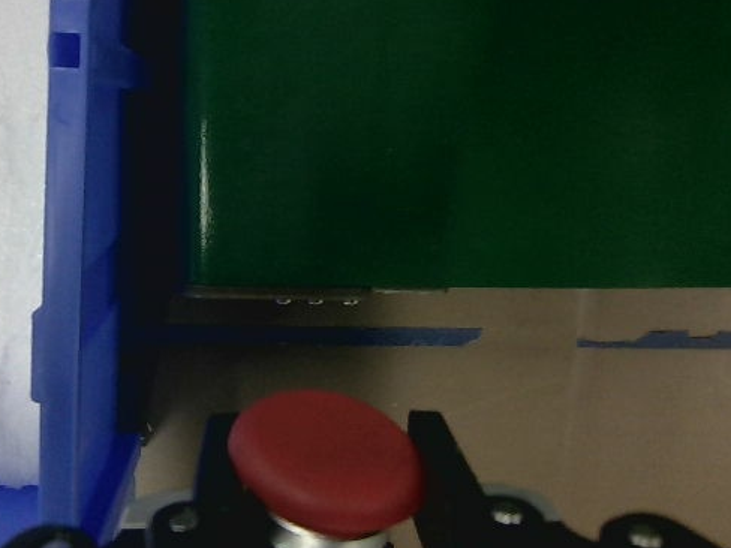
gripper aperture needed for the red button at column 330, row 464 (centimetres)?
Probably around 3.8 cm.
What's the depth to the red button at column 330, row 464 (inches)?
About 5.1 in from the camera.
